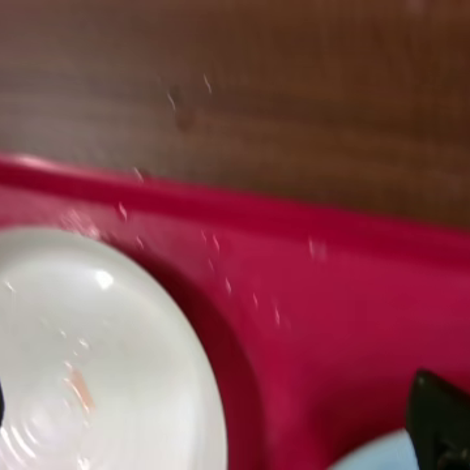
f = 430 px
Is the red tray at [418, 325] within a radius of 30 centimeters around the gripper fingertips? Yes or no?
Yes.
How far must the end effector move forward until its tips are level with the white plate at [51, 353]?
9.5 centimeters.
Where does the white plate at [51, 353] sit laterally compared with the fingertips?
Left: 7.7 centimeters.
